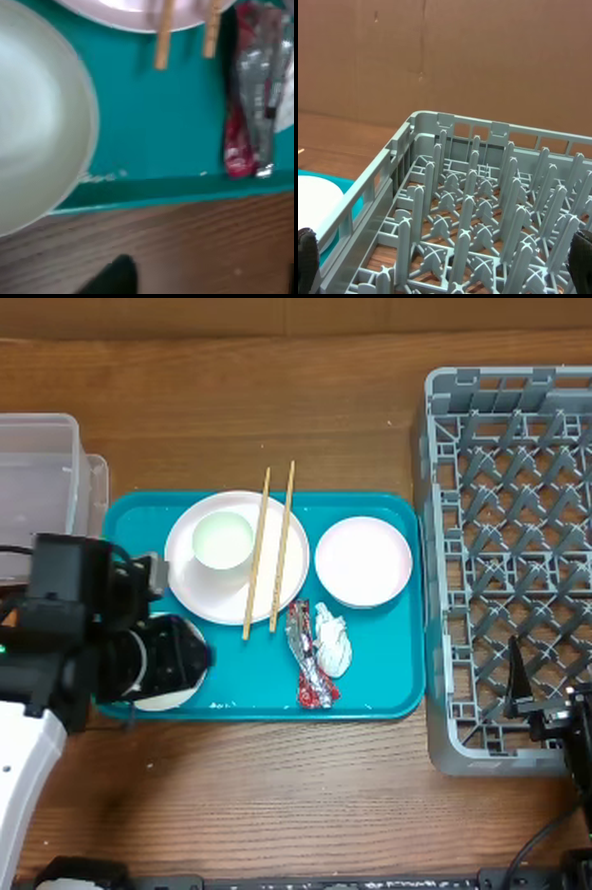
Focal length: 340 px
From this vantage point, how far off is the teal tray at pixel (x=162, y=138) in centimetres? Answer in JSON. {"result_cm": 25.6}
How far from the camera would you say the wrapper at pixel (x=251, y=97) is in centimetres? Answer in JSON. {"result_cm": 22.7}
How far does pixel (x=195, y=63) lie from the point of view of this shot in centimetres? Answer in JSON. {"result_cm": 25.3}
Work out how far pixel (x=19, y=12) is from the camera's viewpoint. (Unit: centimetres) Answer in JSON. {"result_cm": 17.4}
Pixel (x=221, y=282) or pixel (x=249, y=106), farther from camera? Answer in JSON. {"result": "pixel (x=221, y=282)"}
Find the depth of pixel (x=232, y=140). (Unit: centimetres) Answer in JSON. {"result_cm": 26.3}
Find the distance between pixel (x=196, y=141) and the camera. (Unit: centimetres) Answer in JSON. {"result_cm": 26.5}
